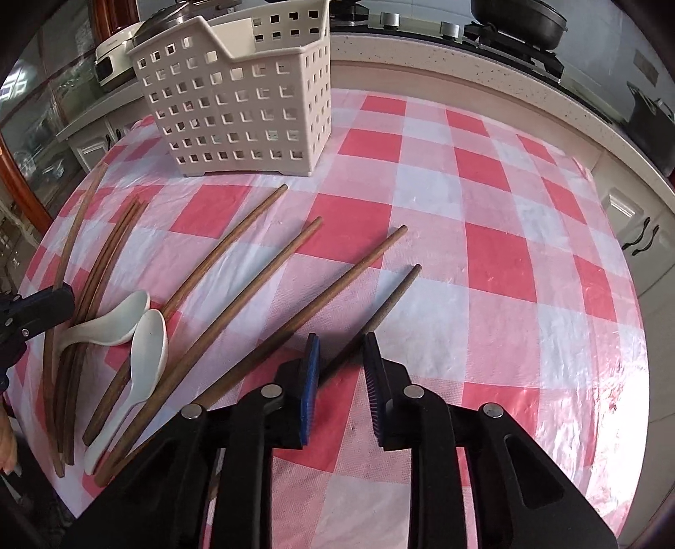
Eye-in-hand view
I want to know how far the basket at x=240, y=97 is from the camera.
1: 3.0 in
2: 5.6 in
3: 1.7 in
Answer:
2: 5.6 in
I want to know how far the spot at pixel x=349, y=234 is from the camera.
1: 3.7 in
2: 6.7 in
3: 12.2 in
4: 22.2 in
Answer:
2: 6.7 in
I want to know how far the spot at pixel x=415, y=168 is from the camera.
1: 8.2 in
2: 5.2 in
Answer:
1: 8.2 in
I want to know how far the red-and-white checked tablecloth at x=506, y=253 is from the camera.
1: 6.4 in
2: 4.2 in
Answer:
1: 6.4 in
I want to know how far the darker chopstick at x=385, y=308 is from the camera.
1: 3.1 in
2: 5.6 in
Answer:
2: 5.6 in
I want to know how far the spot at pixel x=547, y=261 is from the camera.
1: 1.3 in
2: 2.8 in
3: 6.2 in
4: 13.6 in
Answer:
3: 6.2 in
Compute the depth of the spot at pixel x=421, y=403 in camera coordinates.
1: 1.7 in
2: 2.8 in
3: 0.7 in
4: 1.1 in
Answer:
2: 2.8 in
